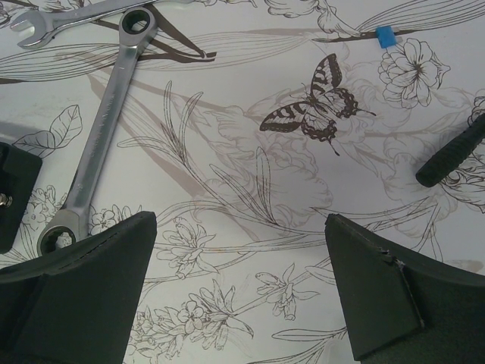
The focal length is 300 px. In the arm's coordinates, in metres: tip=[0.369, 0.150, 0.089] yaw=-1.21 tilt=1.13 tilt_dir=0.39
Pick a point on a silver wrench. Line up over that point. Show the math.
Silver wrench: at (71, 219)
Going straight down, the gripper lands at: (244, 233)
Error right in the image ≈ -0.133 m
Error up in the image ≈ 0.011 m
Image right, in the arm's axes = (cos(yaw), sin(yaw)) = (cos(-1.21), sin(-1.21)) = (0.353, -0.936)
Image up, in the arm's axes = (-sin(yaw), cos(yaw)) = (0.936, 0.353)
Move = error right × image right + error up × image up = -0.133 × (0.353, -0.936) + 0.011 × (0.936, 0.353) = (-0.037, 0.128) m
Target = tip + move = (0.369, 0.150) + (-0.037, 0.128) = (0.332, 0.278) m
Distance to move = √((-0.037)² + 0.128²) = 0.133 m
Lined up to begin with (within 0.02 m)? 0.133 ≥ 0.02, so no
